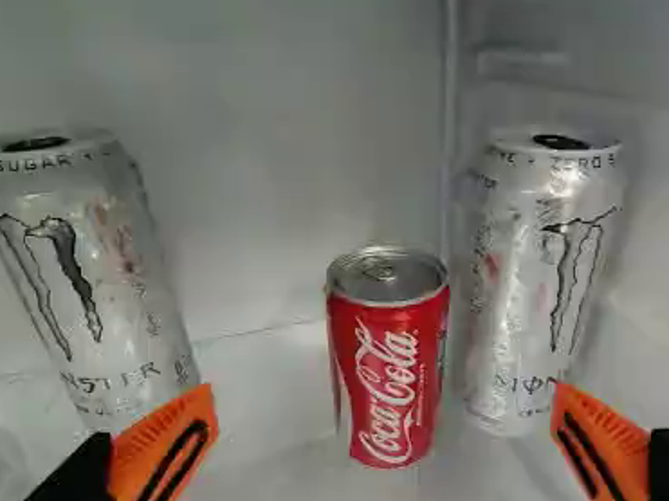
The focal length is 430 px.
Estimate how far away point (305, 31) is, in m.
0.264
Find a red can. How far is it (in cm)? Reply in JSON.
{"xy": [388, 292], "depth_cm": 18.0}
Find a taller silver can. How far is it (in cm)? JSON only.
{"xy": [60, 197], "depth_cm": 17.2}
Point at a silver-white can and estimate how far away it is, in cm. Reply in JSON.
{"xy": [545, 188], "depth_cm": 16.5}
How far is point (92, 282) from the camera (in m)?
0.191
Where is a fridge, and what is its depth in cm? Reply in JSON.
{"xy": [303, 35], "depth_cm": 26.5}
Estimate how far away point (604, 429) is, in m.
0.144
